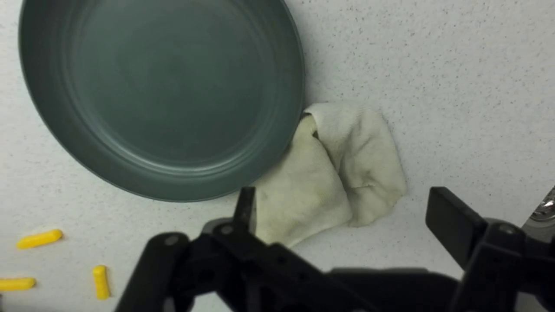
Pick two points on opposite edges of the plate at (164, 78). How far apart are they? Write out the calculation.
Real size ≈ 24.8 cm
Opposite edges: (33, 100), (303, 100)
Apparent size = 303 − 33 = 270 px
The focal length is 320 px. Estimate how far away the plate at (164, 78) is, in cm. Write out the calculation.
Distance = focal length × real size / apparent size = 320 × 24.8 / 270 = 29.4 cm
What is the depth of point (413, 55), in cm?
30.5
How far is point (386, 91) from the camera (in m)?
0.320
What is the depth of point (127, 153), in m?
0.343
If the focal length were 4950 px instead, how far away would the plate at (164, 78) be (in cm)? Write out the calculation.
Distance = focal length × real size / apparent size = 4950 × 24.8 / 270 = 454.7 cm
